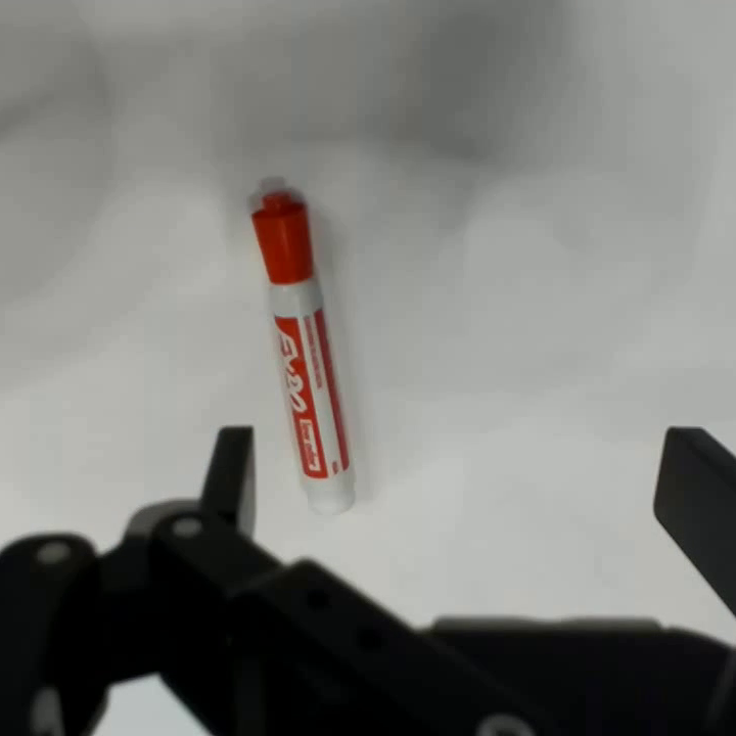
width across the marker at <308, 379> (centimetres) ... 1.8
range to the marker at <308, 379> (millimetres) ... 264
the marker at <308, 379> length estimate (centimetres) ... 12.5
